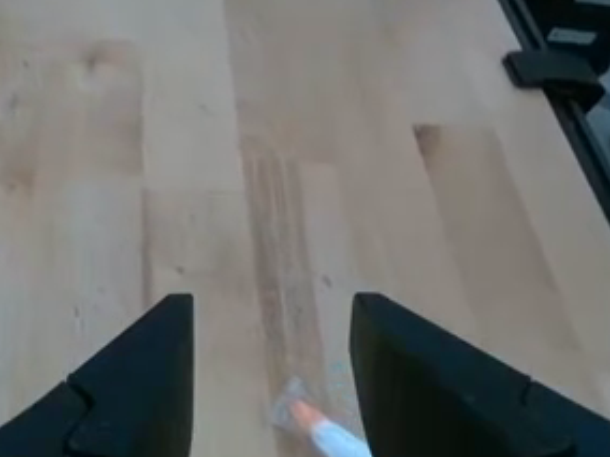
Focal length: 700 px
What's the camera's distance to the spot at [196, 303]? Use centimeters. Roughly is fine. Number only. 27
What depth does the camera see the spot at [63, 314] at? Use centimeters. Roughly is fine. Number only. 25
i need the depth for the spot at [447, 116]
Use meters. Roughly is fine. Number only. 0.38
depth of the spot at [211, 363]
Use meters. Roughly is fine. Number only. 0.26
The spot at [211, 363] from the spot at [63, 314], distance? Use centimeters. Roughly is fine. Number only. 6
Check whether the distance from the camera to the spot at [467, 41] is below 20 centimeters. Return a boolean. False
